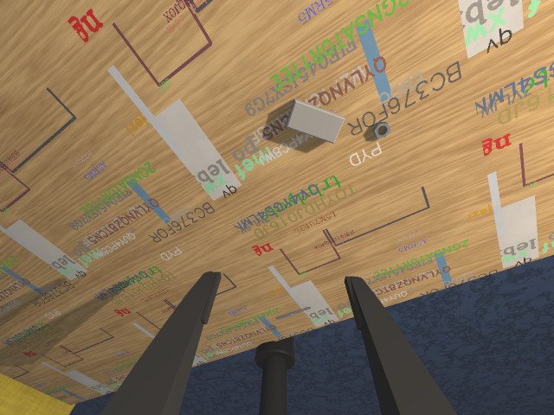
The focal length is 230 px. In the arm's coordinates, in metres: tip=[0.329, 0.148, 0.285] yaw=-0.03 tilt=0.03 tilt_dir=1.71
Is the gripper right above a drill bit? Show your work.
Drill bit: pixel (293, 313)
Where the gripper would land: (284, 166)
Offset right in the image ≈ 0.028 m
Offset up in the image ≈ -0.292 m
Image right, in the arm's axes = (cos(yaw), sin(yaw)) = (cos(-0.03), sin(-0.03)) = (1.000, -0.030)
Image up, in the arm's axes = (-sin(yaw), cos(yaw)) = (0.030, 1.000)
Move = offset right · image right + offset up · image up = 0.028 · (1.000, -0.030) + (-0.292) · (0.030, 1.000) = (0.019, -0.293) m
Target = tip + move = (0.329, 0.148) + (0.019, -0.293) = (0.348, -0.145) m
Length of the move = √(0.019² + (-0.293)²) = 0.294 m
Lined up (within 0.02 m)? 0.294 ≥ 0.02, so no
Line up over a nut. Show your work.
Nut: pixel (383, 132)
Where the gripper would land: (284, 166)
Offset right in the image ≈ 0.116 m
Offset up in the image ≈ 0.046 m
Image right, in the arm's axes = (cos(yaw), sin(yaw)) = (cos(-0.03), sin(-0.03)) = (1.000, -0.030)
Image up, in the arm's axes = (-sin(yaw), cos(yaw)) = (0.030, 1.000)
Move = offset right · image right + offset up · image up = 0.116 · (1.000, -0.030) + 0.046 · (0.030, 1.000) = (0.117, 0.043) m
Target = tip + move = (0.329, 0.148) + (0.117, 0.043) = (0.446, 0.191) m
Length of the move = √(0.117² + 0.043²) = 0.125 m
Lined up already (within 0.02 m)? 0.125 ≥ 0.02, so no
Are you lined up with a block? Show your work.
Block: pixel (314, 121)
Where the gripper would land: (284, 166)
Offset right in the image ≈ 0.030 m
Offset up in the image ≈ 0.060 m
Image right, in the arm's axes = (cos(yaw), sin(yaw)) = (cos(-0.03), sin(-0.03)) = (1.000, -0.030)
Image up, in the arm's axes = (-sin(yaw), cos(yaw)) = (0.030, 1.000)
Move = offset right · image right + offset up · image up = 0.030 · (1.000, -0.030) + 0.060 · (0.030, 1.000) = (0.032, 0.059) m
Target = tip + move = (0.329, 0.148) + (0.032, 0.059) = (0.361, 0.207) m
Length of the move = √(0.032² + 0.059²) = 0.067 m
Lined up (within 0.02 m)? 0.067 ≥ 0.02, so no
